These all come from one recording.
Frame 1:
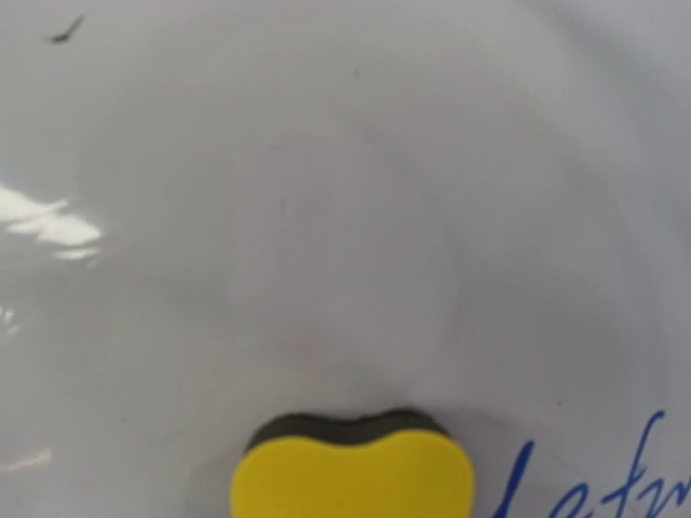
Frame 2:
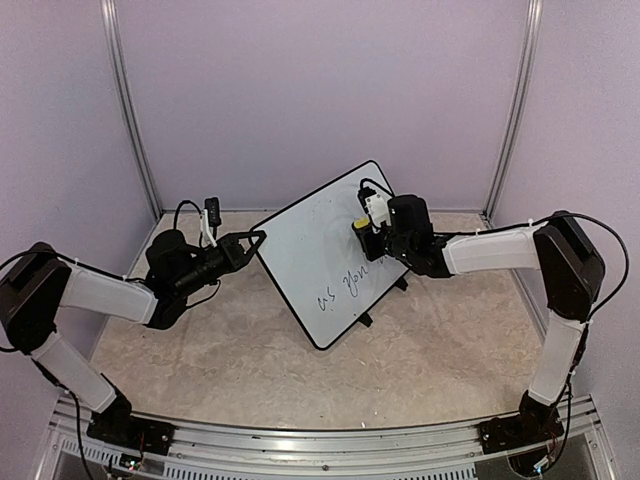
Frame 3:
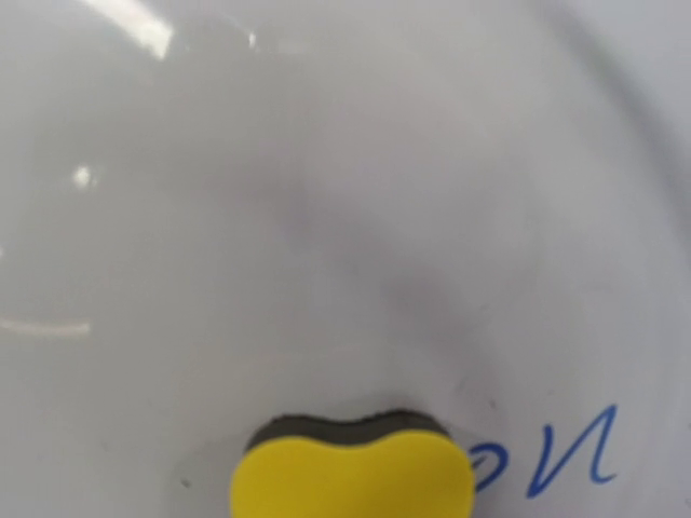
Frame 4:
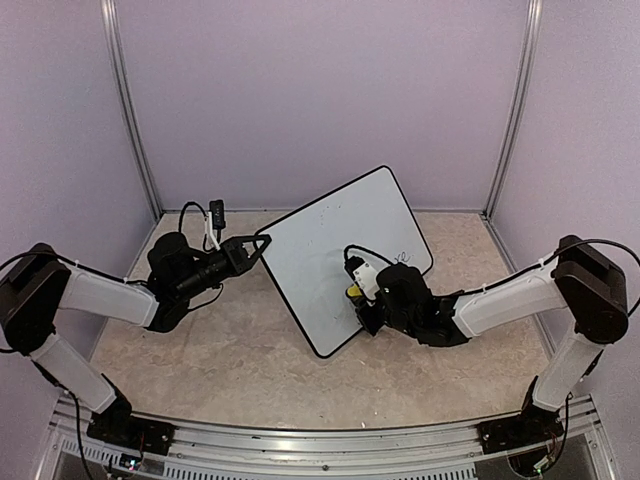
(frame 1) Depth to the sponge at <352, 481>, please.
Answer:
I'd estimate 0.086 m.
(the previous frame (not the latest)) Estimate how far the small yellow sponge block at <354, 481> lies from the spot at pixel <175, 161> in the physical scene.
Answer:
0.065 m or so.
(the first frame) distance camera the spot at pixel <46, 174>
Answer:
It's about 0.084 m away.
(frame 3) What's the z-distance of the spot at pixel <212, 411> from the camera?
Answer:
I'd say 0.104 m.
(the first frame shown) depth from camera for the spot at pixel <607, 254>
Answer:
Somewhere near 0.109 m.
